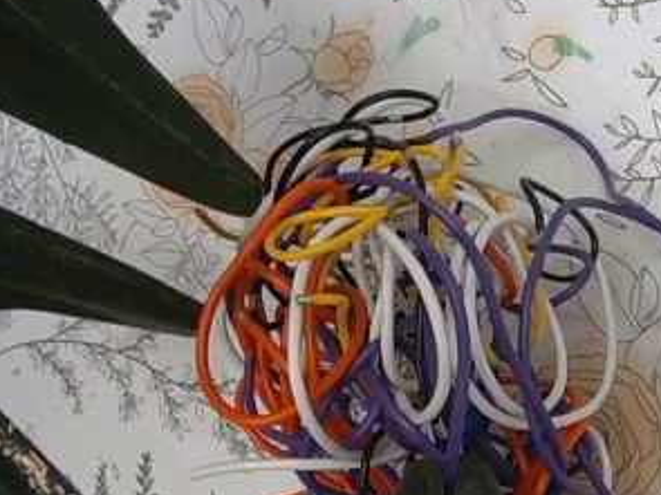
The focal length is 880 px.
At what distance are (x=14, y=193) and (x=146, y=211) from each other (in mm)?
66

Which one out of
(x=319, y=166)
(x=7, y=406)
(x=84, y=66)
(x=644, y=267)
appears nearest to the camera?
(x=84, y=66)

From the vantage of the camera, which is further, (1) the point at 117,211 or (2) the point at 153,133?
(1) the point at 117,211

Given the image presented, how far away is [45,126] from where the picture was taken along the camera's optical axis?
0.528 feet

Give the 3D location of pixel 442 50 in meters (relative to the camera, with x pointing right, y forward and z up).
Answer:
(0.028, 0.220, 0.047)

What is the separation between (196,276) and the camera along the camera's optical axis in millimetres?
263

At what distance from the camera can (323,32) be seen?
9.59 inches

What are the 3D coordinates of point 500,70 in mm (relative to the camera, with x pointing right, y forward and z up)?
(40, 209, 41)

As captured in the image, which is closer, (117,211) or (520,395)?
(520,395)

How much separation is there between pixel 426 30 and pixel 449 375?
11.8 centimetres

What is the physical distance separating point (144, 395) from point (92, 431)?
0.026 metres

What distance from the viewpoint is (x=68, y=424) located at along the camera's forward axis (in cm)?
29.0

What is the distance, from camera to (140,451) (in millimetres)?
269

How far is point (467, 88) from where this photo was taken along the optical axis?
0.215 metres

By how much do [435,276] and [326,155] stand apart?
3.4 centimetres

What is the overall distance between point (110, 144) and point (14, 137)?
0.593ft

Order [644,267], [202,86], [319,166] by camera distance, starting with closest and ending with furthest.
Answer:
[319,166] < [644,267] < [202,86]

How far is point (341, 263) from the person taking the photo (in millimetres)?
146

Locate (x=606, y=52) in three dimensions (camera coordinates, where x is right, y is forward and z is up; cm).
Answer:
(6.1, 19.4, 4.3)

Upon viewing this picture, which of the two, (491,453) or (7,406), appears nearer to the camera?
(491,453)

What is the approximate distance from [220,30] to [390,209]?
14.6cm

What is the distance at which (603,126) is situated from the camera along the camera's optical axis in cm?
19.2

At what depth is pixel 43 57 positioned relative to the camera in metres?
0.130
